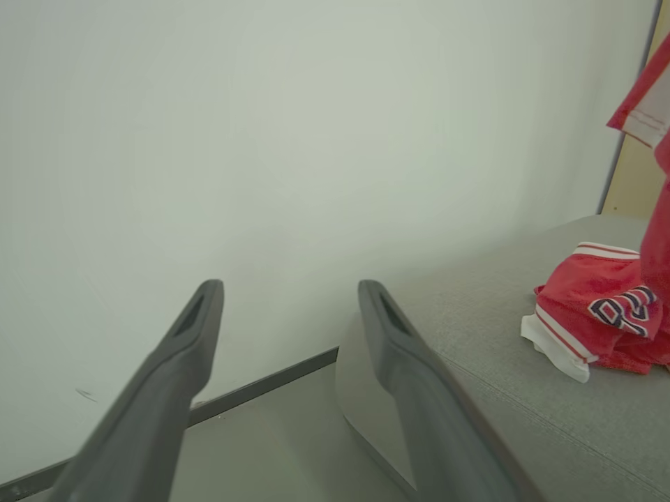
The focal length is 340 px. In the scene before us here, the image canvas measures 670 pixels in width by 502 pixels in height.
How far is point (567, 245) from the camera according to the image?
825 millimetres

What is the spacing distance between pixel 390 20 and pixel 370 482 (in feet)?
3.096

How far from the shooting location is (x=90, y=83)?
46.7 cm

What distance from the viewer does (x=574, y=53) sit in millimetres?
1197

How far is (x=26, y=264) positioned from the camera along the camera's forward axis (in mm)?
476

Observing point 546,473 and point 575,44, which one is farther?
point 575,44

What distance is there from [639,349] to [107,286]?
0.763 meters

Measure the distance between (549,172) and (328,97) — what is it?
1.051 metres

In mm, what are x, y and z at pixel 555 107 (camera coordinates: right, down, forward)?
(750, -489, 1236)

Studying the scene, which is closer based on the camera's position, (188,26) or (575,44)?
(188,26)

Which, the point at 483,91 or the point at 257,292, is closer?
the point at 257,292

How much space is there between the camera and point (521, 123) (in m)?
1.143

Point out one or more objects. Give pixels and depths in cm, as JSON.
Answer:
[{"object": "seat", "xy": [480, 335], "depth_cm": 48.9}]

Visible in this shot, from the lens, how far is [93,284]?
0.542m

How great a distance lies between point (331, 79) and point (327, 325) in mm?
587

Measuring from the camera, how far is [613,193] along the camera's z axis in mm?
1741

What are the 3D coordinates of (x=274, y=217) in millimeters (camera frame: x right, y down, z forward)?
(-128, -71, 718)

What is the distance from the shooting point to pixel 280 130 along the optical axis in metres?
0.667
